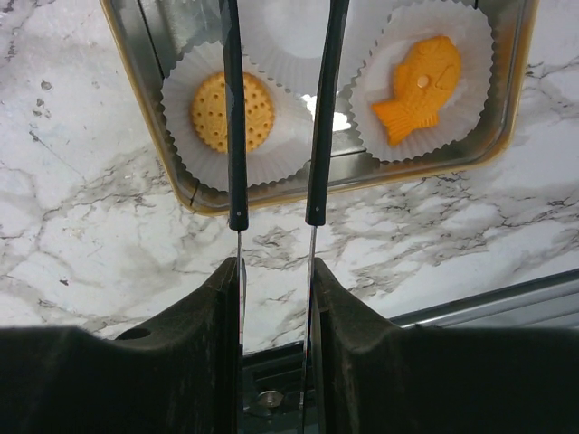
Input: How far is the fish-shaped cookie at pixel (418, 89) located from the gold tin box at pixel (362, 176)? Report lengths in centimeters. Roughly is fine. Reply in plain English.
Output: Around 6 centimeters.
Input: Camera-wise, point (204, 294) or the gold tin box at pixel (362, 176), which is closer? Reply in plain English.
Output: Point (204, 294) is closest.
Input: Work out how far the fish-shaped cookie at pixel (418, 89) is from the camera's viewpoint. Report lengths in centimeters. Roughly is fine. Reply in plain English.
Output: Close to 20 centimeters.
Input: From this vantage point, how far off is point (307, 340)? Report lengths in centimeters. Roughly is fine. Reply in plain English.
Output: 34 centimeters from the camera.
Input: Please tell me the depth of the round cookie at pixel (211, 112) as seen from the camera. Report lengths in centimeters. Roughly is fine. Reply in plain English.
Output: Somewhere near 21 centimeters.
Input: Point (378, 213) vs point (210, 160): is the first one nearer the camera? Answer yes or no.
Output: No.
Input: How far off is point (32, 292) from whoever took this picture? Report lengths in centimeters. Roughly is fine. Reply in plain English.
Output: About 29 centimeters.
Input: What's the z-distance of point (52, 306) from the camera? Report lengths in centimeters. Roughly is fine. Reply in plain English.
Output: Somewhere near 30 centimeters.
